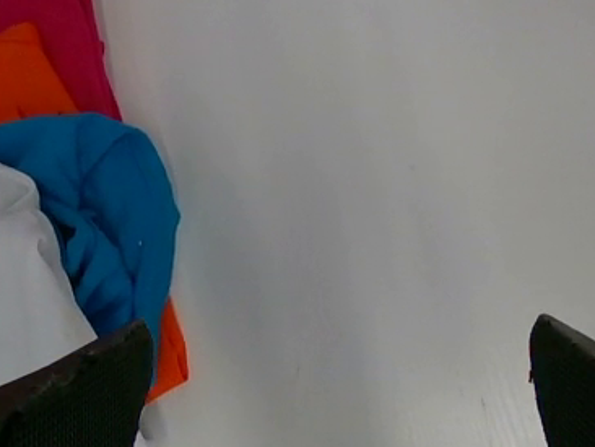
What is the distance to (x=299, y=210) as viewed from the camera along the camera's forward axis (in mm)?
415

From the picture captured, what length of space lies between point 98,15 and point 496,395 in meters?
0.376

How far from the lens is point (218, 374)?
1.340 ft

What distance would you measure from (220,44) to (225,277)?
160 millimetres

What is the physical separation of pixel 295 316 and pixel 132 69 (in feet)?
0.682

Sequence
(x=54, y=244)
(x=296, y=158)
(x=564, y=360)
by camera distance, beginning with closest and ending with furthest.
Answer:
(x=564, y=360), (x=54, y=244), (x=296, y=158)

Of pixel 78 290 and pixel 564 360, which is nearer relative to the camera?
pixel 564 360

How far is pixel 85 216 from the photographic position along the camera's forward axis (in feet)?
1.259

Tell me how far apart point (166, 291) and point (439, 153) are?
0.196 meters

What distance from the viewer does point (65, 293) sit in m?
0.341

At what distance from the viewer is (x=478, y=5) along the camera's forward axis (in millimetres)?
412

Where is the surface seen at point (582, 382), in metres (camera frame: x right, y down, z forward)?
(0.053, 0.030, 0.113)

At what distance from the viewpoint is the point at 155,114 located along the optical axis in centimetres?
44.8

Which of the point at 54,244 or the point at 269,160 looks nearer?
the point at 54,244

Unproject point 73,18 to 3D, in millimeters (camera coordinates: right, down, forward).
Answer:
(-144, -132, 429)

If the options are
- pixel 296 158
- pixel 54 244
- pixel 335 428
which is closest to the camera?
pixel 54 244

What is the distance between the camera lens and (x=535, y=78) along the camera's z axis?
1.299 ft

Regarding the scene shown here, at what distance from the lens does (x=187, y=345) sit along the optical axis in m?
0.416

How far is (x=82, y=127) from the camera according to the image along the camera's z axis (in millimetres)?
395

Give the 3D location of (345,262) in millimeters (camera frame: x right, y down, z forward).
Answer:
(31, 25, 403)

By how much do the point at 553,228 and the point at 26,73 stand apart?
1.138 ft

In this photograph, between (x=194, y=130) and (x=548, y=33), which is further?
(x=194, y=130)

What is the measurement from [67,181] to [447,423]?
0.887ft
